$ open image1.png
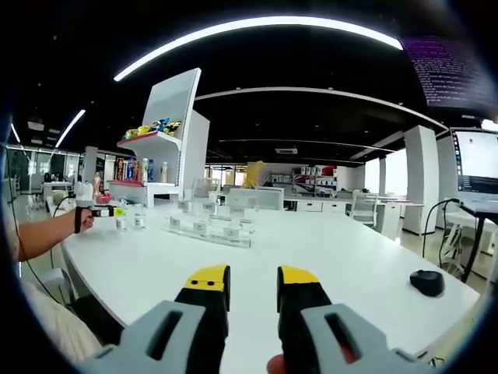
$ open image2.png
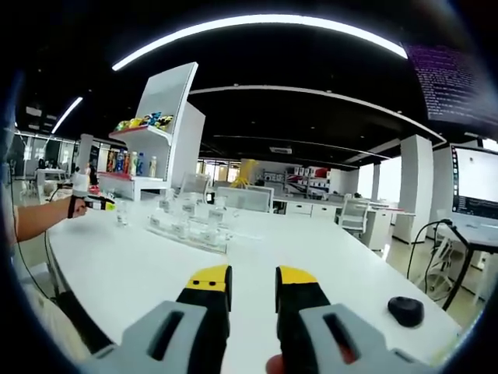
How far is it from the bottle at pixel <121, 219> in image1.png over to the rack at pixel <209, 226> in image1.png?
Roughly 0.313 m.

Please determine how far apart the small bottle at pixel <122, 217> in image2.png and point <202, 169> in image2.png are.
Roughly 5.138 m.

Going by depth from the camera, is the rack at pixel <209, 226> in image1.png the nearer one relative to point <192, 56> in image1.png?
Yes.

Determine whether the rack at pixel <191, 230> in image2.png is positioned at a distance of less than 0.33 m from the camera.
No.

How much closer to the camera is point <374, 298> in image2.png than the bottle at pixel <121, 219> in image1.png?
0.175 m.

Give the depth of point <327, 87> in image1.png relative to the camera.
Roughly 2.365 m.

